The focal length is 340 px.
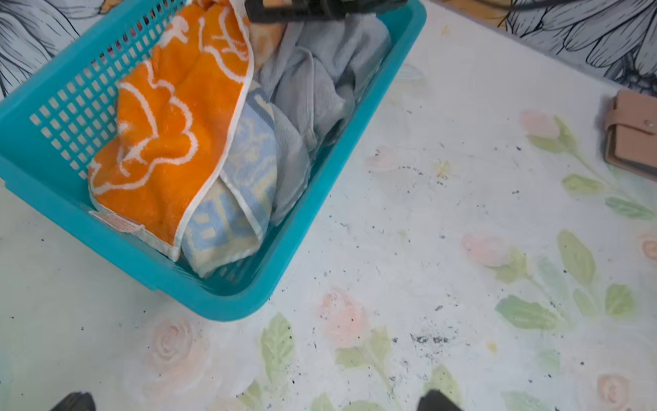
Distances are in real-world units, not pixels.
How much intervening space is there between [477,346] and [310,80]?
0.884ft

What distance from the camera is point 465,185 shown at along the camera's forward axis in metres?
0.406

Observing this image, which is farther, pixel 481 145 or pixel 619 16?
pixel 619 16

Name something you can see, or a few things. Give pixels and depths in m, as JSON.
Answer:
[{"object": "bare table", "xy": [437, 244], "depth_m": 0.364}]

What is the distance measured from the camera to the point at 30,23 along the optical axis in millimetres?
336

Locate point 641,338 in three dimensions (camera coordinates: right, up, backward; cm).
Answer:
(26.3, -11.0, -35.6)

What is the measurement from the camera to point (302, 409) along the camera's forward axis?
0.875ft

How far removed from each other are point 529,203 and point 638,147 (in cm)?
13.9

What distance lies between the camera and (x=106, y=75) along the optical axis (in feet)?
0.982

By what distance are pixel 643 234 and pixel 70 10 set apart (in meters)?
0.673

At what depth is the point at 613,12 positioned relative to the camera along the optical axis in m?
0.549

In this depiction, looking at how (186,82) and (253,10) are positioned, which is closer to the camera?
(253,10)

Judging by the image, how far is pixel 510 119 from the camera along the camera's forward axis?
46.4 cm

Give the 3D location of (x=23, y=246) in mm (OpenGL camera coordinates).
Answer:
(-299, -37, -275)

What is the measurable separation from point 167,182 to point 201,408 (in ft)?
0.585

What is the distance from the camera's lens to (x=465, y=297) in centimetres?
34.2

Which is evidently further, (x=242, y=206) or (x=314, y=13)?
(x=242, y=206)

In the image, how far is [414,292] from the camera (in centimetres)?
33.4
